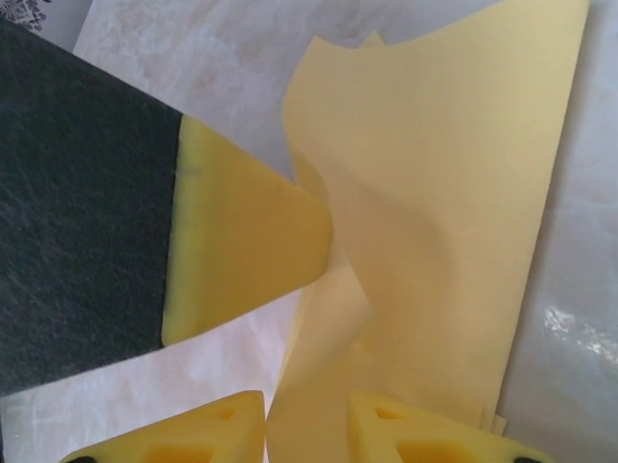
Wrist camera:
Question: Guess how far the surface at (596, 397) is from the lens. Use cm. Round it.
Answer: Its depth is about 9 centimetres.

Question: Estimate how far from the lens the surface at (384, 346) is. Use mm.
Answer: 119 millimetres from the camera.

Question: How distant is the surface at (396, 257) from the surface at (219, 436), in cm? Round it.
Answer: Close to 7 centimetres.

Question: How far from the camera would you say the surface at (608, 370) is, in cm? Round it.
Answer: The depth is 9 centimetres.

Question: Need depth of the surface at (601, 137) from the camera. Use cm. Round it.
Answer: About 10 centimetres from the camera.

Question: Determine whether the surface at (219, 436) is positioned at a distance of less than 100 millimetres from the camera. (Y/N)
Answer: Y

